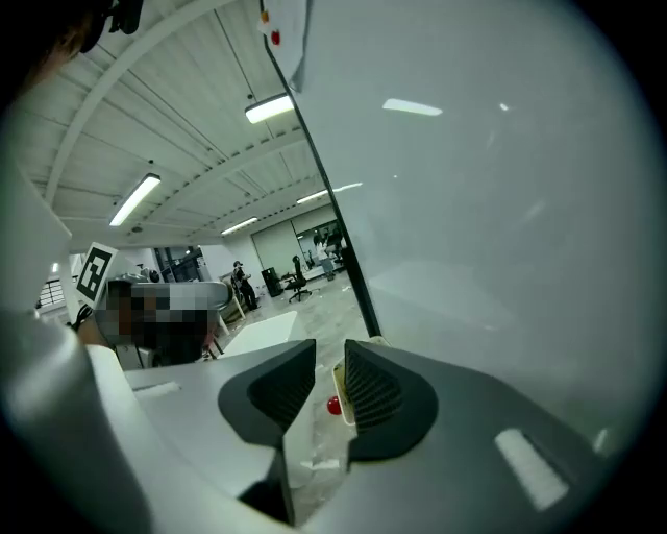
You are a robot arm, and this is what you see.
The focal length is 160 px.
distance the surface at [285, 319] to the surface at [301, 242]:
10.0 feet
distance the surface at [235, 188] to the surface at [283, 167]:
3.7 feet
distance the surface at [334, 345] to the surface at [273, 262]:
10.7 feet
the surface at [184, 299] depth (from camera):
0.4 feet
